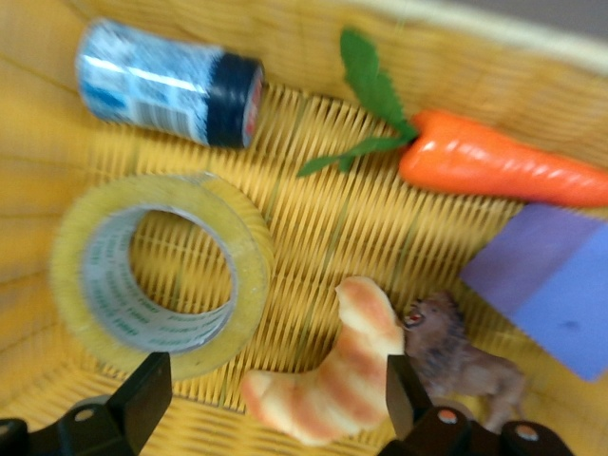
- Depth ordering question: the croissant seen at (332, 370) in front of the surface at (539, 281) relative to the camera? Reply YES or NO.
- NO
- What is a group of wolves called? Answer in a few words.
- A pack of wolves
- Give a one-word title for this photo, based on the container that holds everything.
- Basket
- The tape seen at (157, 272): more than 50 cm from the lens or not? Reply YES or NO.
- NO
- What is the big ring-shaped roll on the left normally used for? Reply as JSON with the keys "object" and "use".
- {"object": "roll of tape", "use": "sealing boxes and packages"}
- Need depth of the surface at (337, 380) from the camera. Answer in a sentence.
- The surface at (337, 380) has a depth from the camera of 21.5 cm.
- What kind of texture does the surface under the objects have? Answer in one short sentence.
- It has a woven, wicker-like texture with many thin yellow strips.
